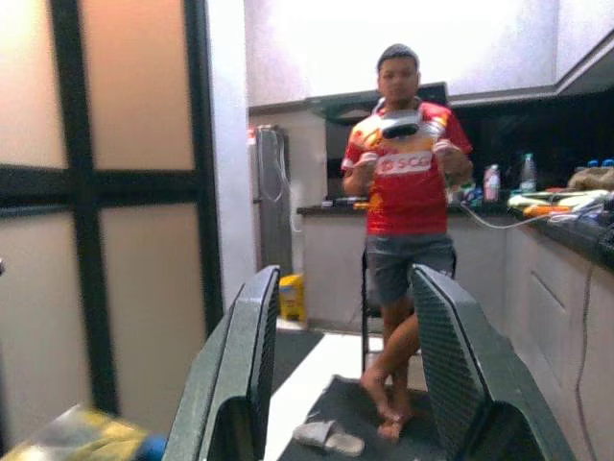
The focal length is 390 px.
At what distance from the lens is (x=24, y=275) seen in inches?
26.68

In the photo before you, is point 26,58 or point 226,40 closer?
point 26,58

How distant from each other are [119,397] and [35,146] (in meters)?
0.544

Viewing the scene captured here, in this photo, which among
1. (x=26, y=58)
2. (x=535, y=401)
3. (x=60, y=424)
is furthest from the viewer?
(x=26, y=58)

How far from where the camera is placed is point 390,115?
1.362 meters

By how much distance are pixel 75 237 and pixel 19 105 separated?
25.4 cm

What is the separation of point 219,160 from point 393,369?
2.988ft

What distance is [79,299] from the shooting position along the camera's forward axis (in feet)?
2.536

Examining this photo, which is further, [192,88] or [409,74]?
[409,74]

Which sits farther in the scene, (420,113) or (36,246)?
(420,113)

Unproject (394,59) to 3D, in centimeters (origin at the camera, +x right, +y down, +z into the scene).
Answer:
(28.9, -54.9, 129.2)

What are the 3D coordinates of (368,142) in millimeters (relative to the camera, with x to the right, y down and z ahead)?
(221, -296, 1413)

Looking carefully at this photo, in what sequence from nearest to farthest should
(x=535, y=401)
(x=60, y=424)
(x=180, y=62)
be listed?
(x=535, y=401) < (x=60, y=424) < (x=180, y=62)

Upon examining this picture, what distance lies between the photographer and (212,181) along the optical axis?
1045 mm

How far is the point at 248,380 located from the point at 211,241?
100.0 cm

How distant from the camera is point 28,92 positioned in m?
0.686

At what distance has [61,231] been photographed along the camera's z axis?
0.742 meters

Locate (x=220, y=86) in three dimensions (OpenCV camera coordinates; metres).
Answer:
(-0.247, -0.385, 1.090)

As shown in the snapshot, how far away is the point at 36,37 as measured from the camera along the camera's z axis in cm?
70.1

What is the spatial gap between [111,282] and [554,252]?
3.836 feet

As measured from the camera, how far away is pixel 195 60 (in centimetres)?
100.8

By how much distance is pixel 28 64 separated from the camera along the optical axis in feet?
2.252

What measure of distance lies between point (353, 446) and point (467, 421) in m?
1.338
